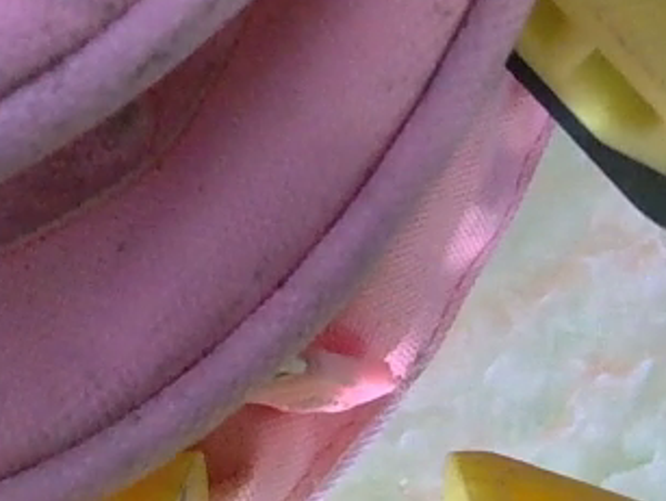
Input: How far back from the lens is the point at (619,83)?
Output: 0.084 m
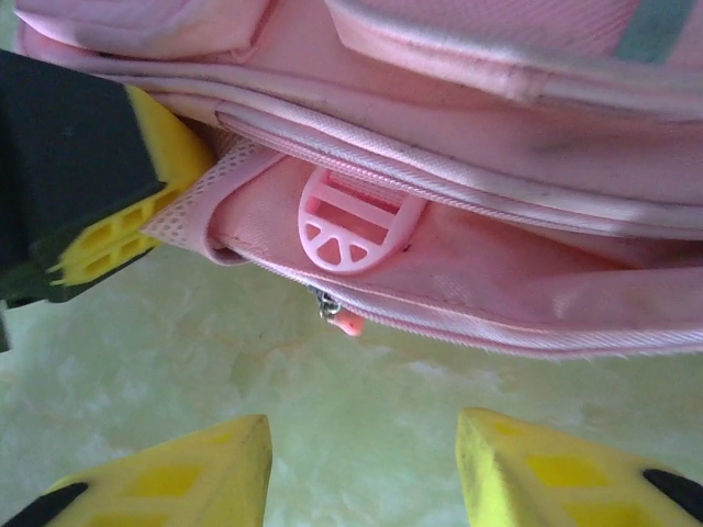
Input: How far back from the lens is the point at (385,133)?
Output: 0.113 m
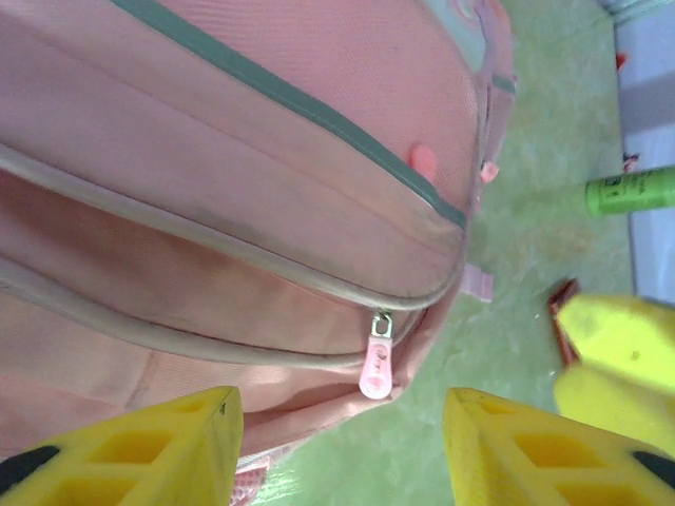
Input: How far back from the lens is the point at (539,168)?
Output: 0.475 m
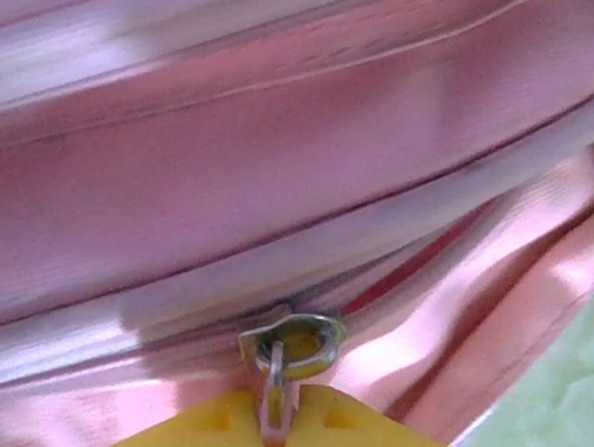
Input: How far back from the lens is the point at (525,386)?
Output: 0.233 m
